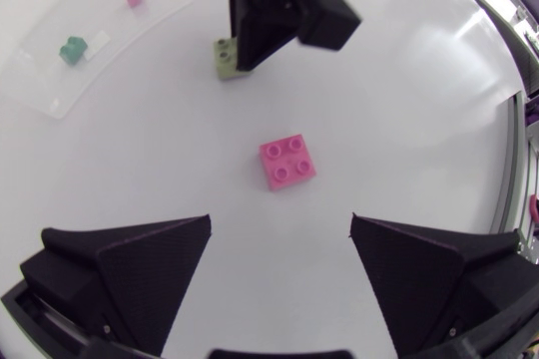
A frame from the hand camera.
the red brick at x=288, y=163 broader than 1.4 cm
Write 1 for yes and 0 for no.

1

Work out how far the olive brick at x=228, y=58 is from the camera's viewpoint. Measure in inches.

6.6

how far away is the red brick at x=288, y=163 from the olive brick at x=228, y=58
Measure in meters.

0.100

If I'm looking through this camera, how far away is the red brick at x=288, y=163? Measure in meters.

0.154

